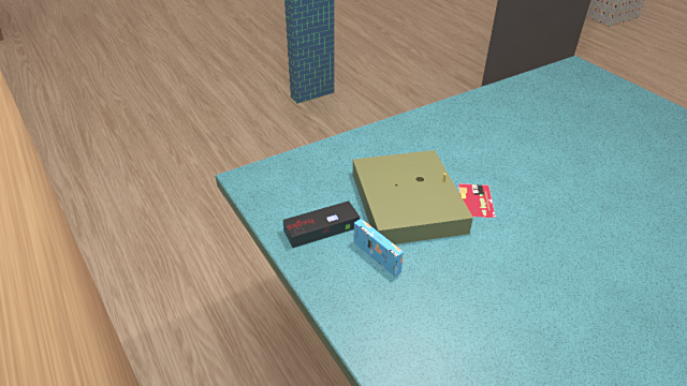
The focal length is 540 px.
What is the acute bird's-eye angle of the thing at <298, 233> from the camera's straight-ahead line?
66°

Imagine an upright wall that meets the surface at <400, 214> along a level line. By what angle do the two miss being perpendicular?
0°

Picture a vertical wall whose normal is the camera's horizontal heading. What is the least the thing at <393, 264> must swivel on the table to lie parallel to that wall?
50°

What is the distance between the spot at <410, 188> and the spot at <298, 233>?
8.1 inches

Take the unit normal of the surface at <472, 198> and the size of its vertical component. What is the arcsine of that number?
90°

